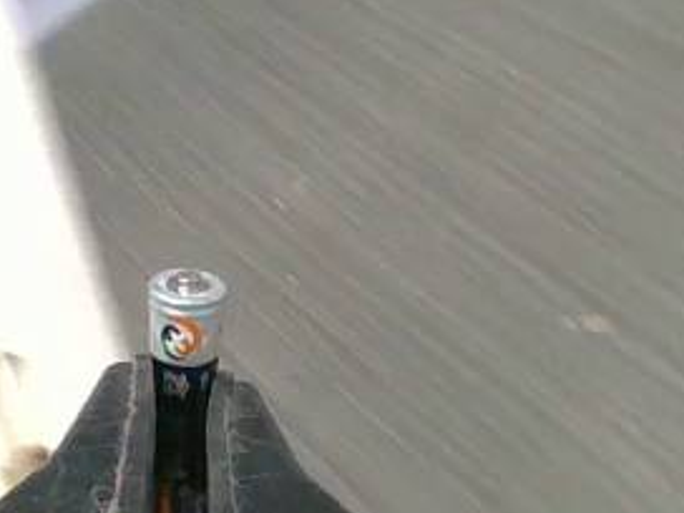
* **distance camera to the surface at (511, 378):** 22 in.
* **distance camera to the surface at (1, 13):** 8 in.
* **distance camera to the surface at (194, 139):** 27 in.
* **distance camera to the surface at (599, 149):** 25 in.
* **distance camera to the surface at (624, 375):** 22 in.
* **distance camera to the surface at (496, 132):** 26 in.
